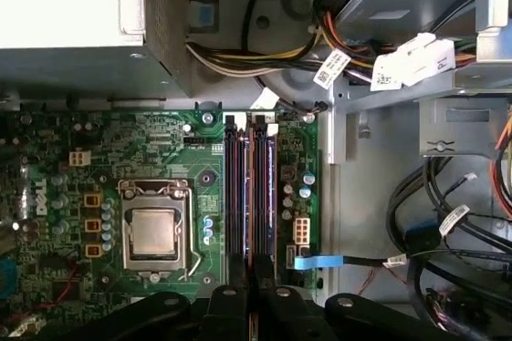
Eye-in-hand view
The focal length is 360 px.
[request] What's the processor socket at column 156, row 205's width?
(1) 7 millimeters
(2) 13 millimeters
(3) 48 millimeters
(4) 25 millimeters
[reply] (3)
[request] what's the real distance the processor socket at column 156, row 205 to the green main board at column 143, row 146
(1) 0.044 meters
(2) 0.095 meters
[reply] (1)
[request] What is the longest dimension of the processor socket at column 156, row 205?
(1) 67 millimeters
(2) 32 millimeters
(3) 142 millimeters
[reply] (1)
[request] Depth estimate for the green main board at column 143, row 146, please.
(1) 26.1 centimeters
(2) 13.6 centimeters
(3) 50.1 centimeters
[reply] (1)
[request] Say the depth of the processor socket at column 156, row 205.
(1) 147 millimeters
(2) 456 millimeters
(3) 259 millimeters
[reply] (3)
